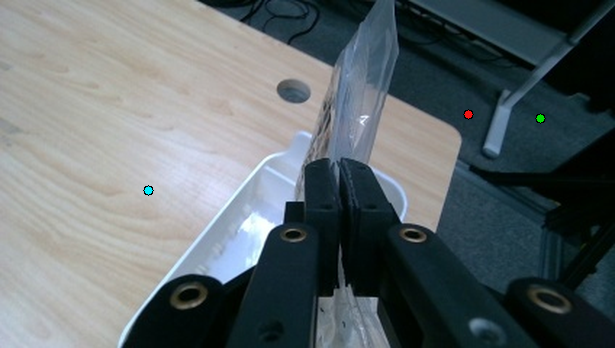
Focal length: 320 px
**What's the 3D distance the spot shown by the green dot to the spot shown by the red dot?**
I'd say 16.0 inches.

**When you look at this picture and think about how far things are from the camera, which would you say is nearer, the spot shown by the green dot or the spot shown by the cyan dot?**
The spot shown by the cyan dot is the nearer one.

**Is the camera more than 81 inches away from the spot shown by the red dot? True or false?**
false

